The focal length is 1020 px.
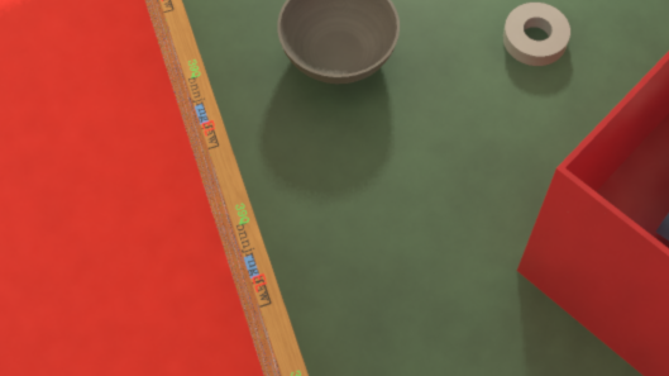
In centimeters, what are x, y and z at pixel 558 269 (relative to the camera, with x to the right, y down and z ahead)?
(20.6, 7.4, 93.6)

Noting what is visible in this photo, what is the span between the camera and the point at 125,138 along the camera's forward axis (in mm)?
2165

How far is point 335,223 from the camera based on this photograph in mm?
1034

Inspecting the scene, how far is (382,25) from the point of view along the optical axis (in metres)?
1.114

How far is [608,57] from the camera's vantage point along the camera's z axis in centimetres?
111.8

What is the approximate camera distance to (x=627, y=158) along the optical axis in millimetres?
1058

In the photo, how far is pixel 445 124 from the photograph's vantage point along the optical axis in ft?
3.553

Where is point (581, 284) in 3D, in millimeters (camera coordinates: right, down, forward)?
(224, 87, 923)

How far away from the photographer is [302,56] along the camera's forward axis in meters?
1.111

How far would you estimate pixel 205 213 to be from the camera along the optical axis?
2086 mm

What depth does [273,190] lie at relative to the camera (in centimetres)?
105.2
